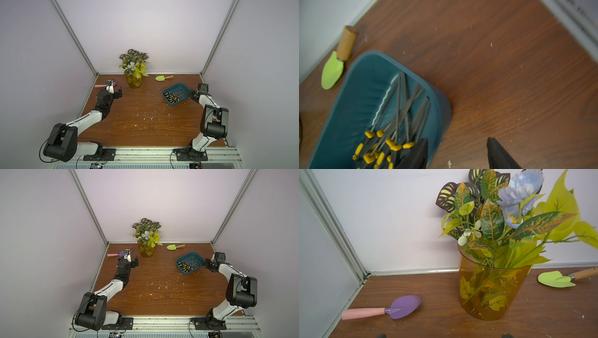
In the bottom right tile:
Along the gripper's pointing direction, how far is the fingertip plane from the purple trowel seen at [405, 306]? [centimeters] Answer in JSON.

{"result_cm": 20.0}

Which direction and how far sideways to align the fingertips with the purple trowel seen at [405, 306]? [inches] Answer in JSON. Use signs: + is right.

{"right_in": -4.3}

